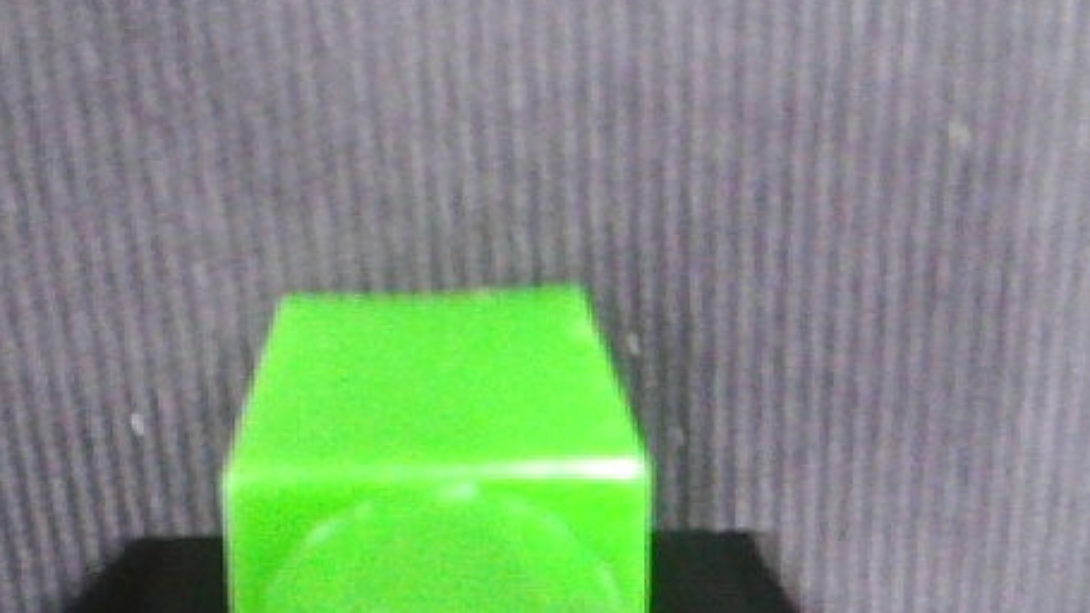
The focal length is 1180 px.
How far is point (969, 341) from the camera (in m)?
0.122
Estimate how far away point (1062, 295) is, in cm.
12.0
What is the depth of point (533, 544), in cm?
8.2
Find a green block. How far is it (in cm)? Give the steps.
Location: (437, 472)
Edges: (231, 596), (645, 596)
Size in pixels = 645 - 231 = 414 px
Actual size ≈ 3.0 cm
Depth = focal length × actual size / size in pixels = 1180 × 3.0 / 414 = 8.6 cm
